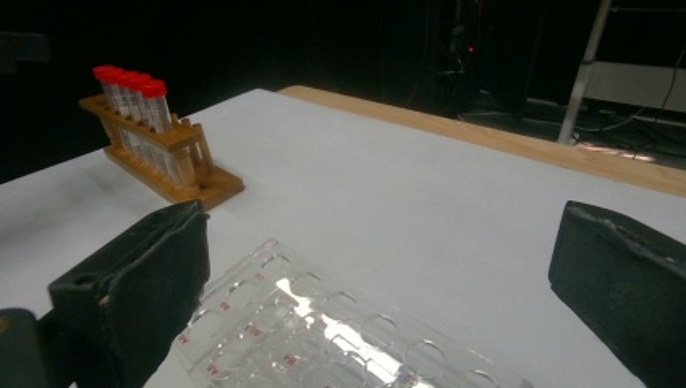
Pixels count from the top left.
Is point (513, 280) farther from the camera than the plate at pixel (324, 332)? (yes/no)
Yes.
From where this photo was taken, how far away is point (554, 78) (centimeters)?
Roughly 195.7 centimeters from the viewpoint.
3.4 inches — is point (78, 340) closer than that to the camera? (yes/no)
Yes.
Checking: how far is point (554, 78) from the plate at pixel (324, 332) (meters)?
Somewhere around 2.267 meters.
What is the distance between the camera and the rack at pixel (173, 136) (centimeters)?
The rack at pixel (173, 136) sits about 33.2 centimeters away.
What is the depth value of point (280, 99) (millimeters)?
I'd estimate 641 millimeters.
